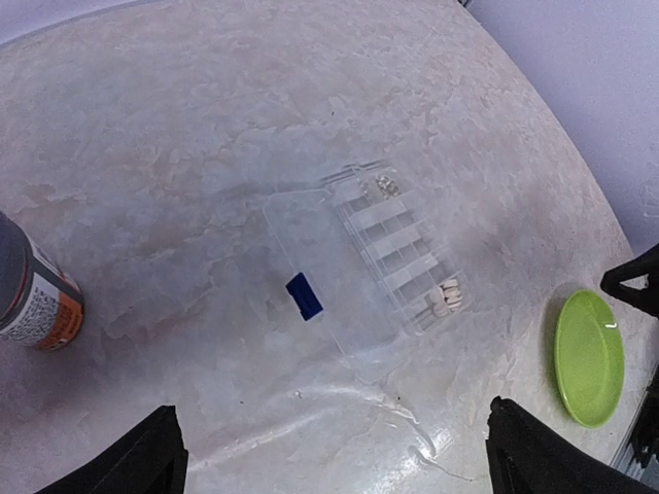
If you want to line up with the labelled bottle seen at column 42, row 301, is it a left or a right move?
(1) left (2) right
(1) left
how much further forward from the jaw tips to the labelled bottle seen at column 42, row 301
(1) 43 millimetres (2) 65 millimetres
(1) 43 millimetres
